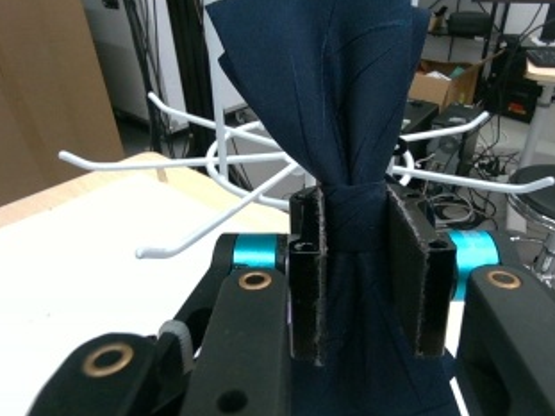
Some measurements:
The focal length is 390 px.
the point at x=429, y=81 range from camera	210.4 centimetres
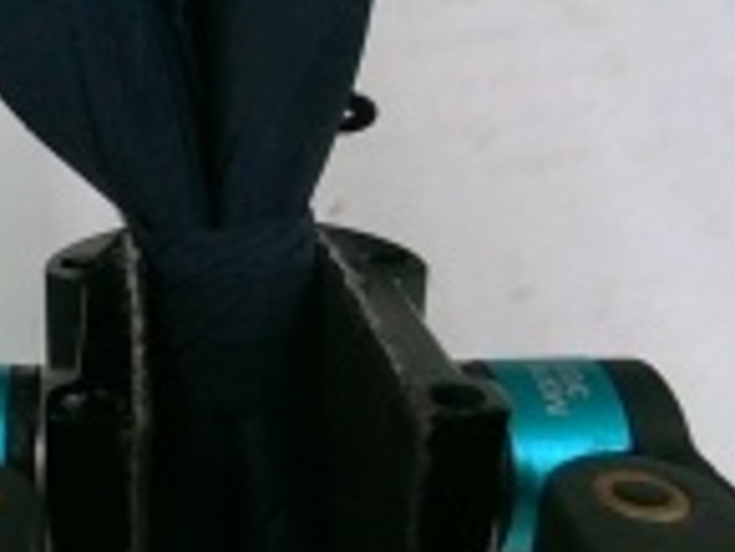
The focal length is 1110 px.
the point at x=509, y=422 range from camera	8.0 centimetres
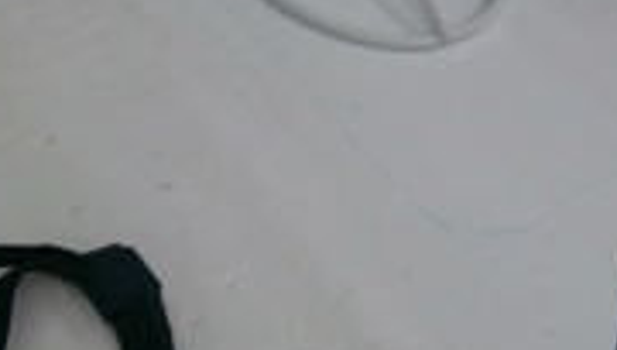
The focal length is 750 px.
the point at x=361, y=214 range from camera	26.9 centimetres
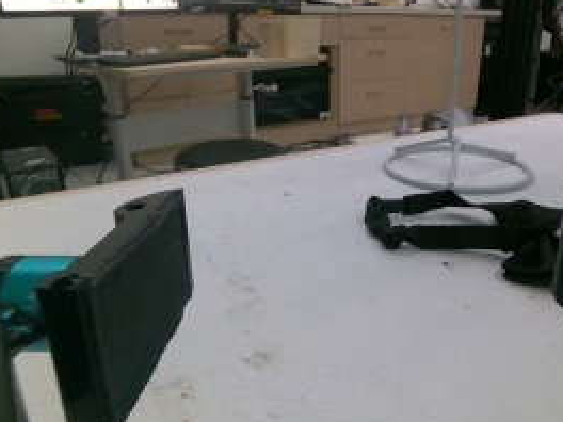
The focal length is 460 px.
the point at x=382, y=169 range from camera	43.4 centimetres
